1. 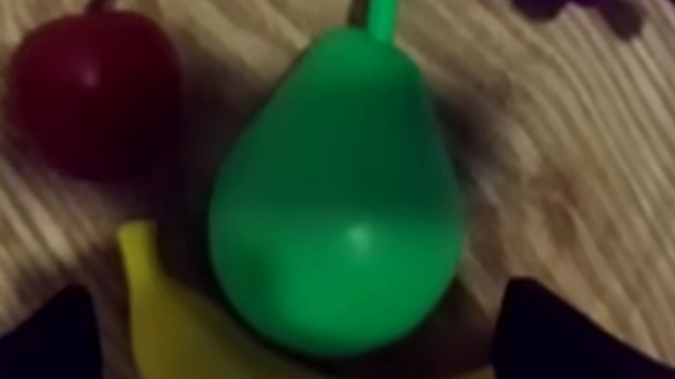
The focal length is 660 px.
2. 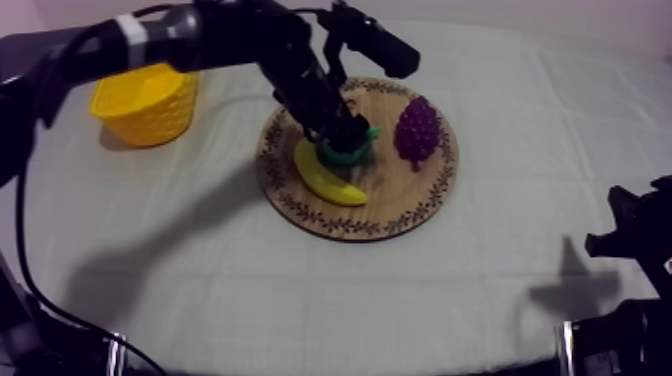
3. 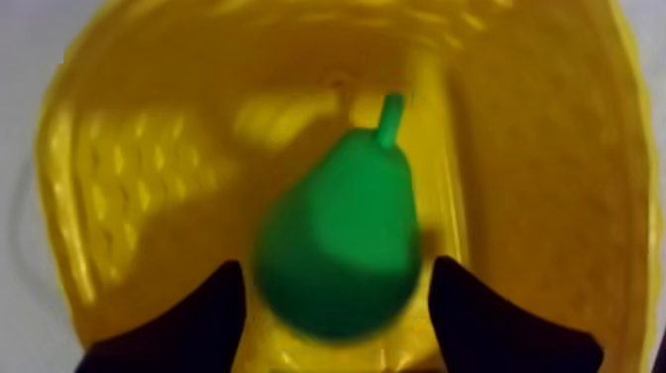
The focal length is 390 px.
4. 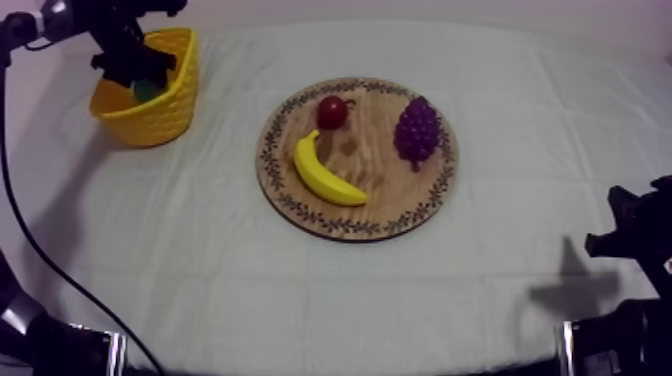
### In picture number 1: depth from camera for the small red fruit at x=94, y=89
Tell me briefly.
Somewhere near 158 mm.

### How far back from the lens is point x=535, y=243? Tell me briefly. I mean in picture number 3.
Somewhere near 136 mm.

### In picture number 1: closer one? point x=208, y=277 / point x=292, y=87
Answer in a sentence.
Point x=292, y=87 is closer.

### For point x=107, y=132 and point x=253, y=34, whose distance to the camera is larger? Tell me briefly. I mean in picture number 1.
point x=253, y=34

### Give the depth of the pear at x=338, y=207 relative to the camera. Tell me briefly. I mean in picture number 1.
Roughly 147 mm.

